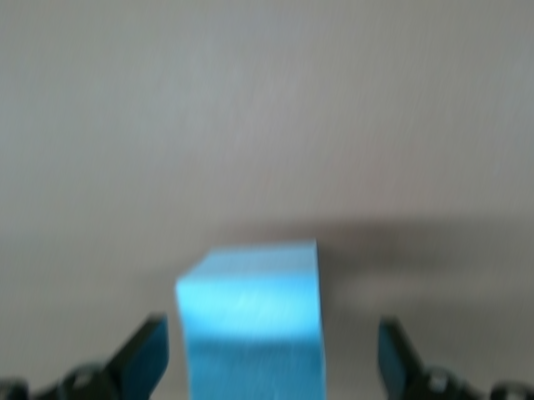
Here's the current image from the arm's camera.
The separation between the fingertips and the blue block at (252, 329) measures 21mm.
